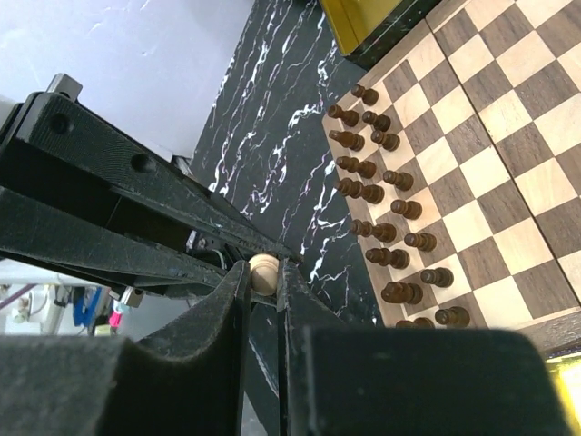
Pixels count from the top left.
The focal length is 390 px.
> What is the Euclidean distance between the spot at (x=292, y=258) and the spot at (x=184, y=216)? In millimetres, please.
50 millimetres
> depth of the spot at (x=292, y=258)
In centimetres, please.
18 centimetres
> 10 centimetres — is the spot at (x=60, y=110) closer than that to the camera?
no
